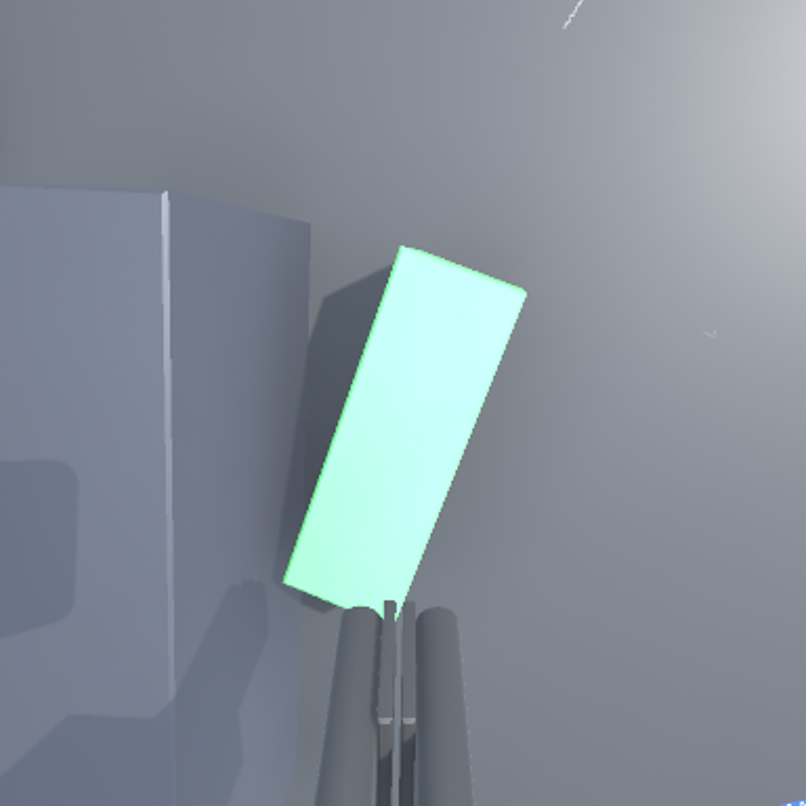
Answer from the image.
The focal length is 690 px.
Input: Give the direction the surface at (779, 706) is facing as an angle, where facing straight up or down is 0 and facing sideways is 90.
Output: 0 deg.
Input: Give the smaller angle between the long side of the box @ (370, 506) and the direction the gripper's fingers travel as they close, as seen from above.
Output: 71 deg.
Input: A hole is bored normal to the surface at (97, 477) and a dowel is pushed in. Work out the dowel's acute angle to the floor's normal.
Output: 0 deg.
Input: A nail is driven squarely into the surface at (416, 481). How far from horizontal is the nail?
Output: 90 deg.
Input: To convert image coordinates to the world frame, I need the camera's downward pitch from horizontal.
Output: 76 deg.
